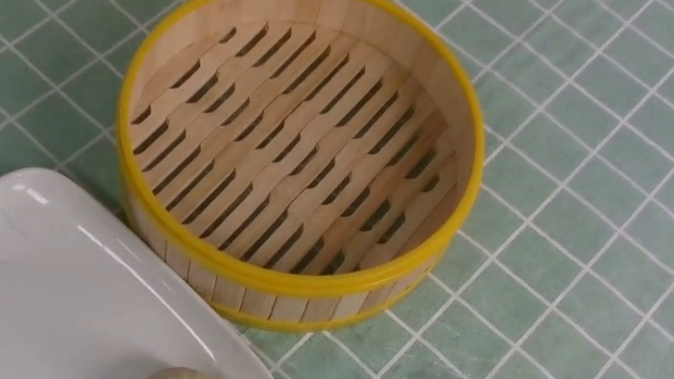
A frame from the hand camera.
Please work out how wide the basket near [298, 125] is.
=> ~22.8 cm.
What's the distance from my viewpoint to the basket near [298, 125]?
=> ~55.7 cm.
